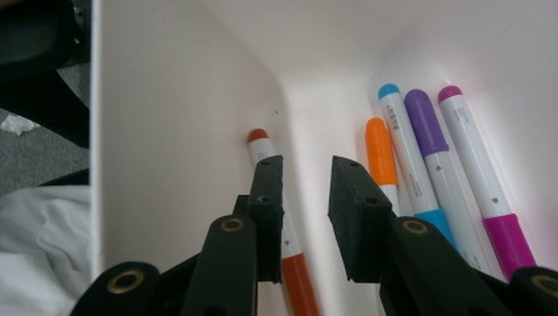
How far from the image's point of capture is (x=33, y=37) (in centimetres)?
23.5

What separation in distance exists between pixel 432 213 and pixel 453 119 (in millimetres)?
65

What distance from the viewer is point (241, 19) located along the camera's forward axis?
15.2 centimetres

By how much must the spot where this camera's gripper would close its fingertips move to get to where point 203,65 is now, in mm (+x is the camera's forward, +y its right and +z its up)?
(26, -45, 51)

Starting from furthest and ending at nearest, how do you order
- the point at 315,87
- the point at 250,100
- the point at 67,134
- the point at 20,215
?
the point at 67,134 > the point at 20,215 > the point at 315,87 > the point at 250,100

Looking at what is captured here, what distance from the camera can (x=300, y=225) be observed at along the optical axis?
190 millimetres

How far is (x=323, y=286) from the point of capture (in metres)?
0.183

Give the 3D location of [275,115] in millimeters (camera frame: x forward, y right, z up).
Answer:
(212, -2, 32)

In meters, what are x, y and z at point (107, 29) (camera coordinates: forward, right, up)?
(0.080, -0.048, 0.036)

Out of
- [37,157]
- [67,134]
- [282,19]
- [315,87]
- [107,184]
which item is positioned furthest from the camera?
[37,157]

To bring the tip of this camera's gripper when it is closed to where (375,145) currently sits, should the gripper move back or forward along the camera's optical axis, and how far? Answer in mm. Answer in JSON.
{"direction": "forward", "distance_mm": 76}

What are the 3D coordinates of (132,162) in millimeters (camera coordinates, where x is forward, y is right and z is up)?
(79, -41, -1)

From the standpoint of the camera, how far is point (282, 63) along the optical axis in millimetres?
196

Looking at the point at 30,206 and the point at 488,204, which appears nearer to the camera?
the point at 488,204

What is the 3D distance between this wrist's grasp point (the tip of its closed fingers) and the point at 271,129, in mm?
100

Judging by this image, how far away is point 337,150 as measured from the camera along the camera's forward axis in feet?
0.671

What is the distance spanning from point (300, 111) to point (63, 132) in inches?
14.72

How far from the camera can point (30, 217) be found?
32.6 cm

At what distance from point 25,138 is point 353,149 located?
1290 mm

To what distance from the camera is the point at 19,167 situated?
1011mm

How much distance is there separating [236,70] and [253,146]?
0.167 ft

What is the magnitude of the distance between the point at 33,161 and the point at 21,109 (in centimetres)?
88.5

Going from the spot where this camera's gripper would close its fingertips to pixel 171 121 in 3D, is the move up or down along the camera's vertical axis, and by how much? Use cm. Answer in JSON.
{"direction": "up", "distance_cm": 2.0}

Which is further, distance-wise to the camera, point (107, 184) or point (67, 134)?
point (67, 134)

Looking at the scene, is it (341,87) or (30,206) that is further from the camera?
(30,206)

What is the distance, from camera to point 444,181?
0.579 ft

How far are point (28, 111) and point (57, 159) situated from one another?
824 mm
